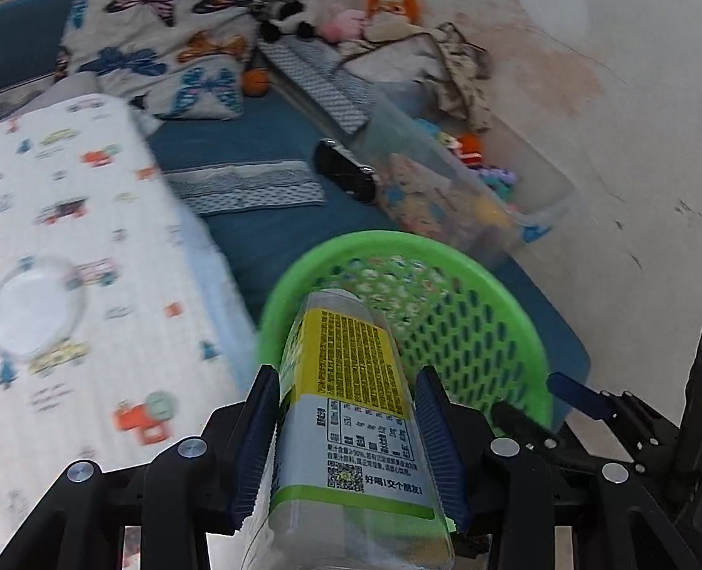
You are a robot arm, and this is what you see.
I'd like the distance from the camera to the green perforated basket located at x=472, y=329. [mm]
407 mm
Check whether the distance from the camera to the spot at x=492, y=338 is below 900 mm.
Yes
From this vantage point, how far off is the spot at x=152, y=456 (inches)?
7.9 in
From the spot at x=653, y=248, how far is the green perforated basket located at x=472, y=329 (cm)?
57.7 cm
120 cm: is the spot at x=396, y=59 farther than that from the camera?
No
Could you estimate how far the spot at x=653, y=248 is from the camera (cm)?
63.8 cm
